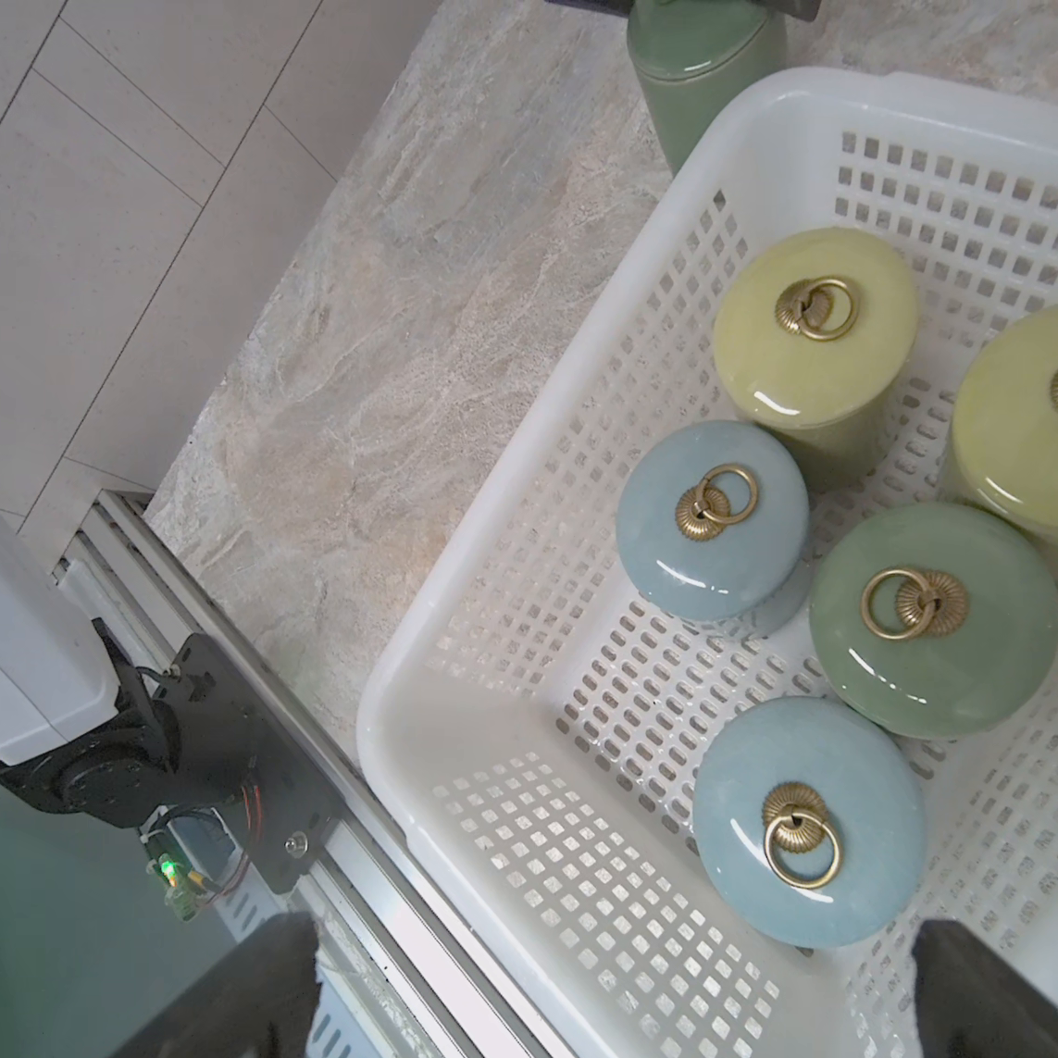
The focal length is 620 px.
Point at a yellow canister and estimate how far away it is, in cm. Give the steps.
Pixel: (814, 329)
Edges: (754, 259), (886, 408)
Size in pixels = sqrt((886 - 754)^2 + (408 - 259)^2) = 199 px
True size: about 8.1 cm
Depth = focal length * true size / size in pixels = 620 * 8.1 / 199 = 25.2 cm
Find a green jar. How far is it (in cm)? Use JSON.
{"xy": [930, 591], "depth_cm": 21.2}
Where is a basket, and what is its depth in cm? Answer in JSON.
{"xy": [548, 703], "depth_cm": 37.4}
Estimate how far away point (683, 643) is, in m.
0.358
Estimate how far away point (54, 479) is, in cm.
56.6
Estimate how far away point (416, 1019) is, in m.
0.368
